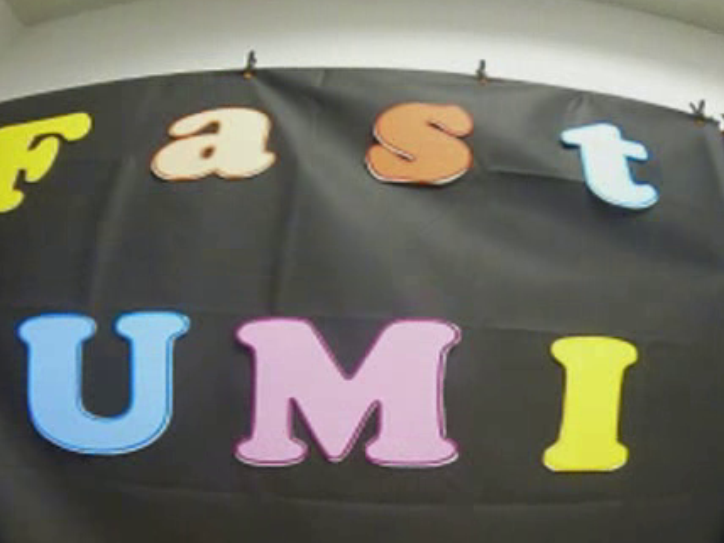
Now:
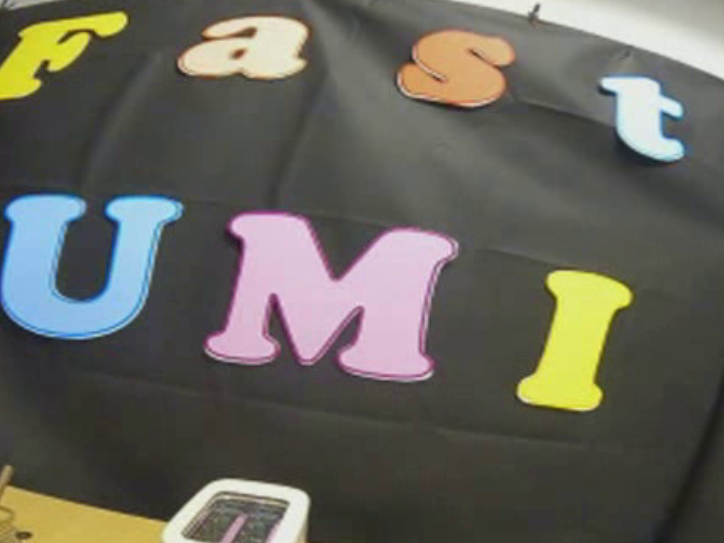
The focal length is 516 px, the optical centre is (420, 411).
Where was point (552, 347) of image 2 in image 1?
[570, 413]
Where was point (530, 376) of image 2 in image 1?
[554, 444]
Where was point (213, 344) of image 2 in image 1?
[244, 450]
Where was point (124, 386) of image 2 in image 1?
[166, 495]
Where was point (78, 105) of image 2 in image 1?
[65, 218]
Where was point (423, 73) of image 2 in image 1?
[390, 154]
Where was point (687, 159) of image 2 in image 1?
[662, 202]
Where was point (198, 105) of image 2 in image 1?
[181, 211]
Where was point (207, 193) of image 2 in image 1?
[209, 304]
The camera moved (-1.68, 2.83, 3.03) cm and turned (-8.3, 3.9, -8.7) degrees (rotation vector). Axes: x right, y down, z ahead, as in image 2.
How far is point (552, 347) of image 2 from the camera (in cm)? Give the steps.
Same point in image 1: (570, 413)
Lens distortion: too large to triangulate
Depth by eye ≈ 77.7 cm
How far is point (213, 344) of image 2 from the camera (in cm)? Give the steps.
Same point in image 1: (244, 450)
Lens distortion: too large to triangulate
Depth by eye ≈ 71.3 cm
